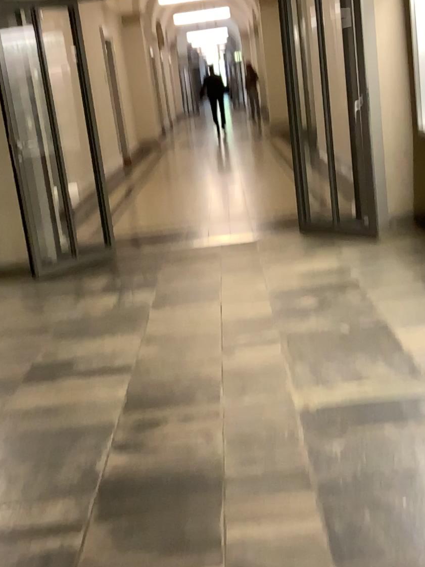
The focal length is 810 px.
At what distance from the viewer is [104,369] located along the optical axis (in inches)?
164

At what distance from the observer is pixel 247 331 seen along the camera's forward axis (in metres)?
4.45

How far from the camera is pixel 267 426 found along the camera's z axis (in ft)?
10.7

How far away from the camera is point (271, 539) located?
8.12ft

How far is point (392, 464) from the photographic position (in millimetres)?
2842

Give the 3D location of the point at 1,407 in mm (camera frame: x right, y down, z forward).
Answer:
(-991, 584, 3822)

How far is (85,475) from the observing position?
304 centimetres

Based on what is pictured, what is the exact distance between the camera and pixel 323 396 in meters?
3.49

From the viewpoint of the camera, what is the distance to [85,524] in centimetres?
269

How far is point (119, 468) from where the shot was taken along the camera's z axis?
306cm
